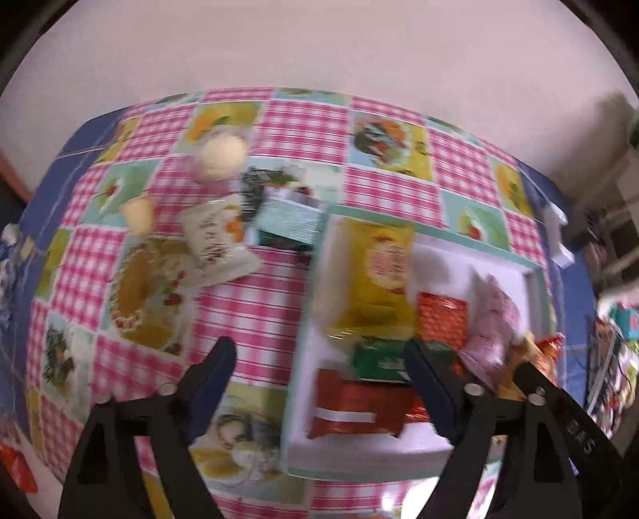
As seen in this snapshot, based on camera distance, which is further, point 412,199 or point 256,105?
point 256,105

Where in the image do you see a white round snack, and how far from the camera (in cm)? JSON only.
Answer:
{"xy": [222, 154], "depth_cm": 22.3}

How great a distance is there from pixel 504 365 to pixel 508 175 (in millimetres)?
345

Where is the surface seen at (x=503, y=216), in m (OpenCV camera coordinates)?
(0.273, -0.086, 0.280)

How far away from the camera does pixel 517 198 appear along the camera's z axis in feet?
0.988

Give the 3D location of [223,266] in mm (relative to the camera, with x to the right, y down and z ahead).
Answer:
(-82, -7, 200)

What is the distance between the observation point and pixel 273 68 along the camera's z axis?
0.944 ft

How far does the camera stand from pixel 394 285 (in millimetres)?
170

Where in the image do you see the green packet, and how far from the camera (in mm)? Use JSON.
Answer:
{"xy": [380, 359], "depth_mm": 155}

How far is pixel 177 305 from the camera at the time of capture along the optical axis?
0.662ft

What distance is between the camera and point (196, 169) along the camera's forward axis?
0.230 meters

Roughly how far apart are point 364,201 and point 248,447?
0.880ft

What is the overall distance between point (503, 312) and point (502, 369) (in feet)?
0.176

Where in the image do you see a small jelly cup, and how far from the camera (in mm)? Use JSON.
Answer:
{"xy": [138, 212], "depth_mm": 199}

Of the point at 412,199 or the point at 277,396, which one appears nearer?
the point at 277,396

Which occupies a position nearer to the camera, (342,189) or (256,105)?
(342,189)

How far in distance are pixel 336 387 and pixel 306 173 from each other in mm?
224

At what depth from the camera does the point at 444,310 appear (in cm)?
21.1

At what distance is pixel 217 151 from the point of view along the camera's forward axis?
0.220m

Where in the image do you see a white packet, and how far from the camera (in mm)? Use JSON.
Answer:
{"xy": [218, 244], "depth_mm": 205}

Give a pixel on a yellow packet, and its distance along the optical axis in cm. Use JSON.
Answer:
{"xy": [380, 272], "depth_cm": 17.6}

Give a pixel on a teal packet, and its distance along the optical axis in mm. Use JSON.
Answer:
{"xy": [290, 220], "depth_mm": 212}

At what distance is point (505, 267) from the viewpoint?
0.243 meters
